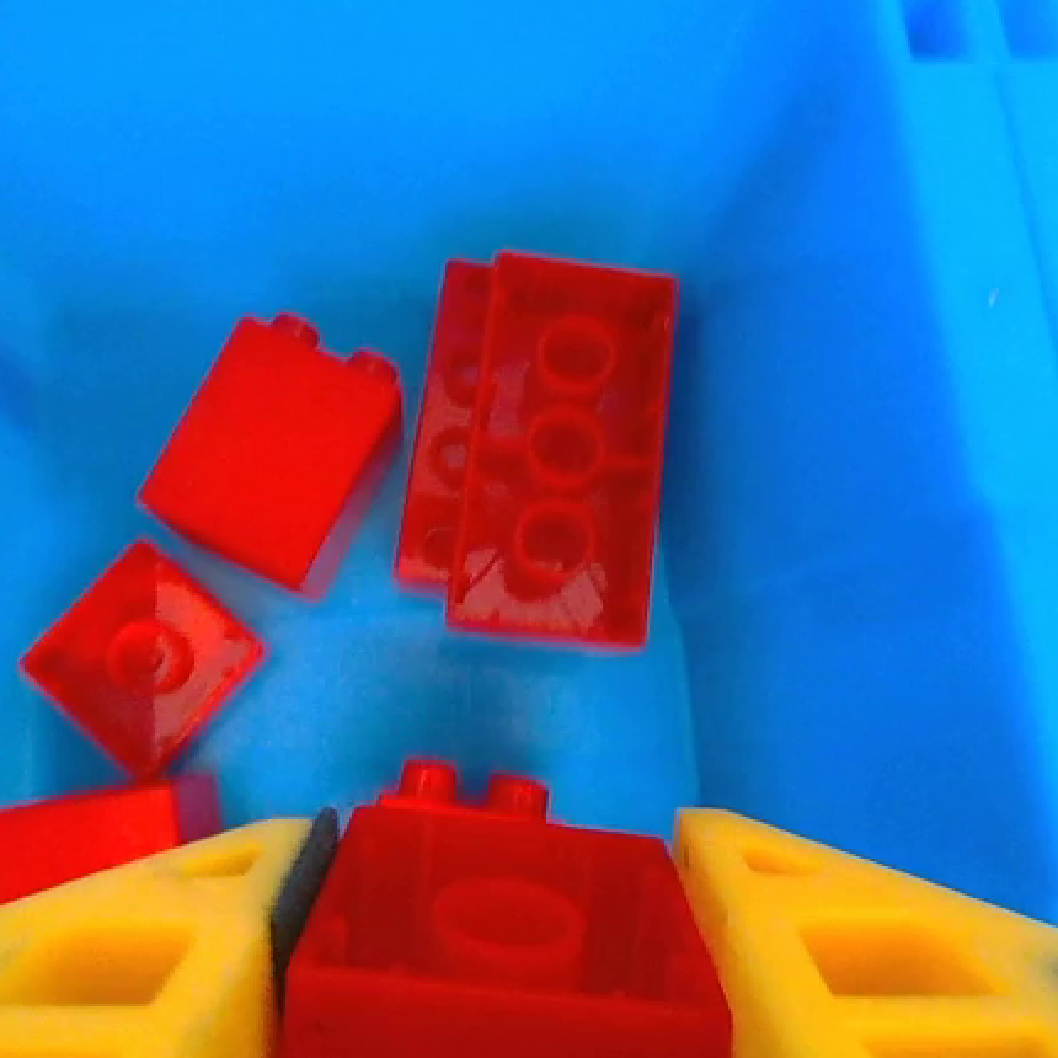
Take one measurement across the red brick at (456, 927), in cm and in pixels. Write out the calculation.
Actual size ≈ 3.0 cm
Opposite edges: (306, 927), (697, 927)
Size in the image = 697 - 306 = 391 px
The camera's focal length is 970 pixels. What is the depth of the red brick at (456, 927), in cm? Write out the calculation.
Depth = focal length * actual size / size in the image = 970 * 3.0 / 391 = 7.4 cm
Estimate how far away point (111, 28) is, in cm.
12.3
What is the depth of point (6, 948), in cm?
6.4
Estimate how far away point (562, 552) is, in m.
0.162
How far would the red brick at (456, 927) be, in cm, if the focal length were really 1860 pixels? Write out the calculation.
Depth = focal length * actual size / size in the image = 1860 * 3.0 / 391 = 14.3 cm
